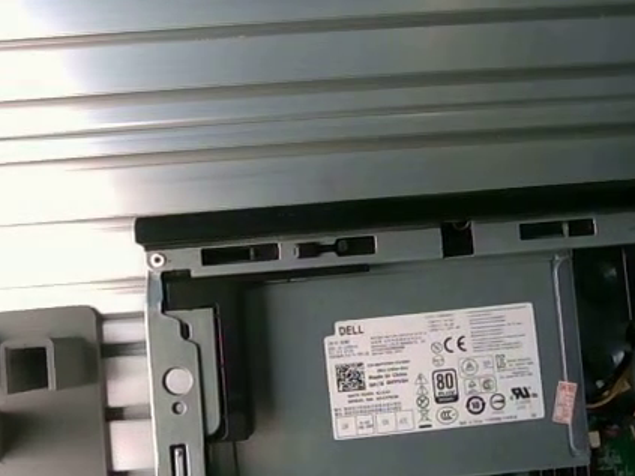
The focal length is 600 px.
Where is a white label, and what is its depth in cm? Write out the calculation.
Position in the image: (442, 370)
Edge pixels: (329, 382), (538, 359)
Span in the image = sqrt((538 - 329)**2 + (382 - 359)**2) = 210 px
Physical span ~ 7.7 cm
Depth = focal length * physical span / span in the image = 600 * 7.7 / 210 = 22.0 cm
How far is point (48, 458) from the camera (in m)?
0.362
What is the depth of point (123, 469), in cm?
36.8
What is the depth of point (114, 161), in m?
0.375
